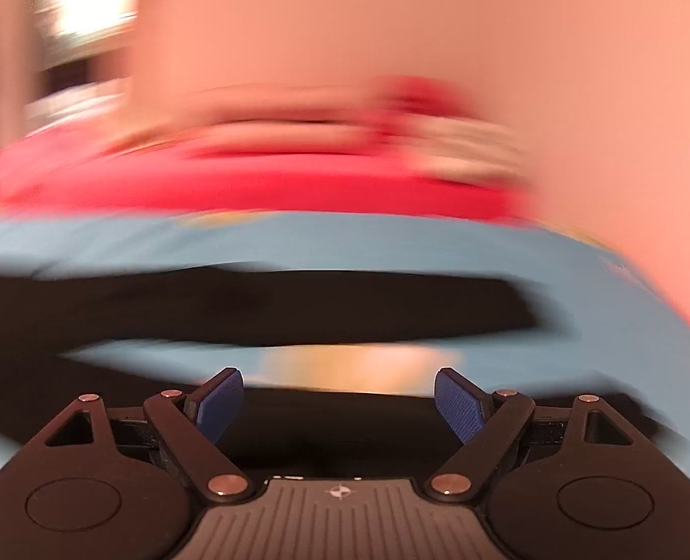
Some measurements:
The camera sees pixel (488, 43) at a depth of 48.5 inches.
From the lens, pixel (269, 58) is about 53.0 inches away.
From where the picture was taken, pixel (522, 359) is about 11.2 inches away.
